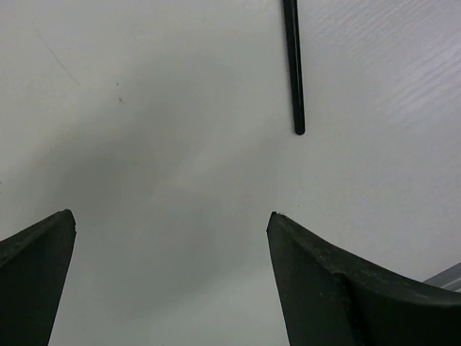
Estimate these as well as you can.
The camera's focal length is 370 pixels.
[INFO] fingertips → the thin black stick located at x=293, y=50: 0.109 metres.
